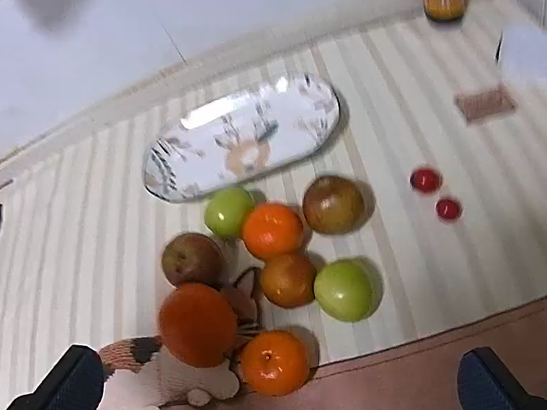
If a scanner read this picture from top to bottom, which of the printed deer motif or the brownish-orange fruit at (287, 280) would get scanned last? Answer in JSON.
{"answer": "the brownish-orange fruit"}
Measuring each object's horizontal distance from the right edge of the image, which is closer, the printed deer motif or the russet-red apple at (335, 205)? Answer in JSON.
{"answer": "the russet-red apple"}
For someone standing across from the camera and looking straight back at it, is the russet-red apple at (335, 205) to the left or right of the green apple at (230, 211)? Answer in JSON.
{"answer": "left"}
